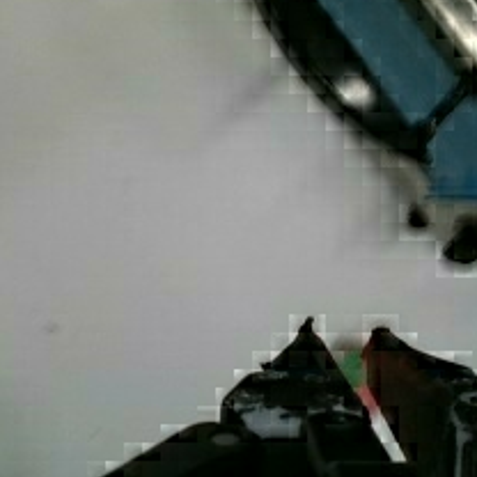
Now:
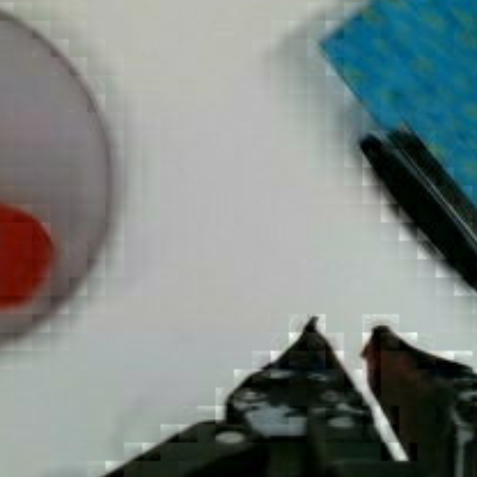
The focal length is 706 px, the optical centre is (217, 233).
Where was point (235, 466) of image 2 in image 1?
on the gripper
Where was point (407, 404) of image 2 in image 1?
on the gripper
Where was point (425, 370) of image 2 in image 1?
on the gripper
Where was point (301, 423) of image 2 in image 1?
on the gripper
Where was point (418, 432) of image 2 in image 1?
on the gripper
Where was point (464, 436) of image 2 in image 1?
on the gripper
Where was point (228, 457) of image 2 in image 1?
on the gripper
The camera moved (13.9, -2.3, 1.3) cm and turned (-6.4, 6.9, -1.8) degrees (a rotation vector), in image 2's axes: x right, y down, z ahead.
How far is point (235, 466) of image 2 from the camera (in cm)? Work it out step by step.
In image 1: it moves with the camera, so can't triangulate
Depth ≈ 10.4 cm
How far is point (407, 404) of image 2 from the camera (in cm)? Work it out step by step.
In image 1: it moves with the camera, so can't triangulate
Depth ≈ 15.5 cm
